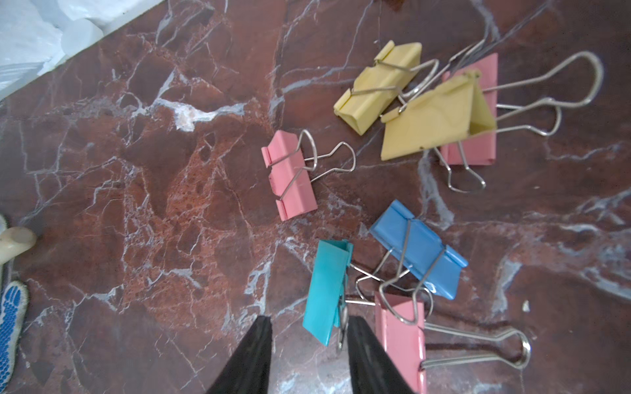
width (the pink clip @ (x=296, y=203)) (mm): 26
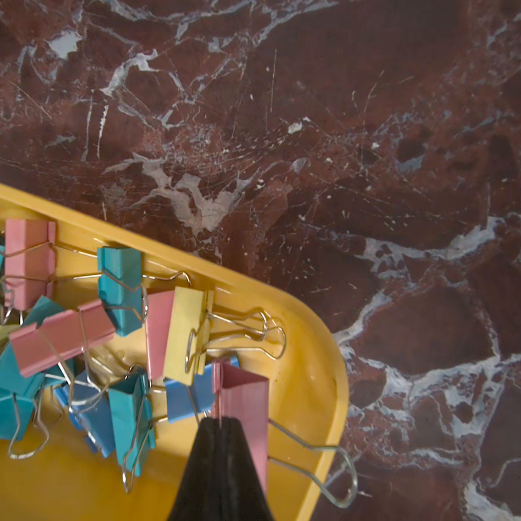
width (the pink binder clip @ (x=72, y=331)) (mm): 28
